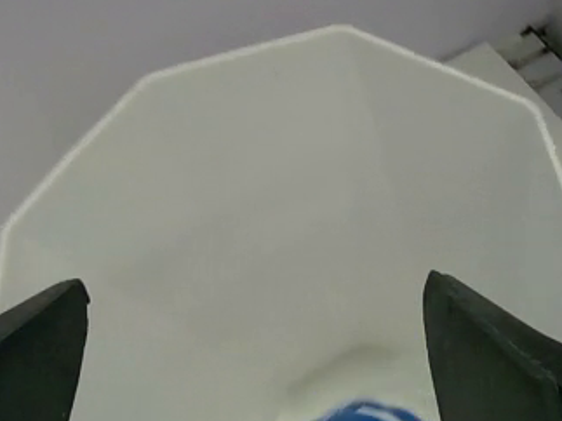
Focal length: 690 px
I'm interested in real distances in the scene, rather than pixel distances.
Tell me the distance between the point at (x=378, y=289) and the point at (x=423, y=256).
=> 5.4 centimeters
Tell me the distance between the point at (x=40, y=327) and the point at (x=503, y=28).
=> 57.8 centimeters
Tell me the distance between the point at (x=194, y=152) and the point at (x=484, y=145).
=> 12.6 centimeters
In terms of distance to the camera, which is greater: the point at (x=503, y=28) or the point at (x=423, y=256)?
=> the point at (x=503, y=28)
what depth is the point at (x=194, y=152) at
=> 30.9 centimeters
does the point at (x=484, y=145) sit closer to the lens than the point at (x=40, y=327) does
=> no
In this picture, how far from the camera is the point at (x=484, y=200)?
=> 27.9 centimeters
